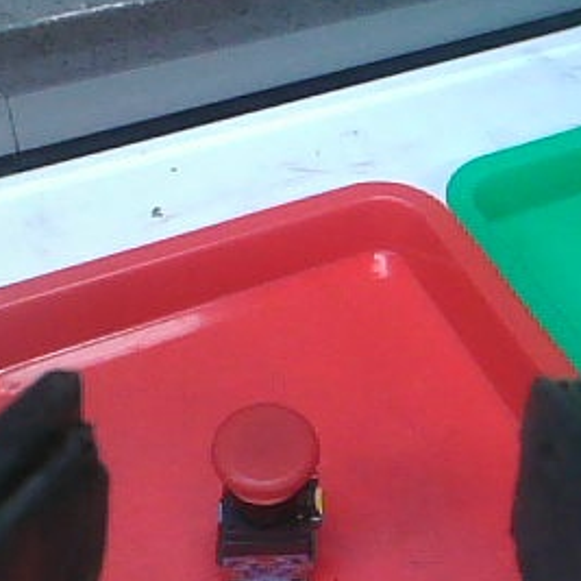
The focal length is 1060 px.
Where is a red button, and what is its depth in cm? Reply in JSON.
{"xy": [266, 442], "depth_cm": 37.5}
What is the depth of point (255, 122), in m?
0.638
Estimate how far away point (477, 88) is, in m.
0.669
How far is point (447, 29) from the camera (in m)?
0.680
